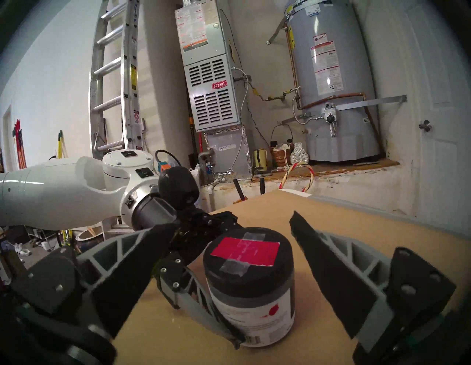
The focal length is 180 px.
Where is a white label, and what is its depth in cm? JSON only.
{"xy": [264, 325], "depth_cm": 12.0}
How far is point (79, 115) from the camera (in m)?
1.648
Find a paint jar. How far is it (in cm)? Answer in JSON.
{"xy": [249, 264], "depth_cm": 12.8}
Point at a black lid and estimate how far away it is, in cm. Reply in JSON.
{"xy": [259, 280], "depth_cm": 11.3}
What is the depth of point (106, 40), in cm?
122.6
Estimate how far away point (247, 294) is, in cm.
11.3
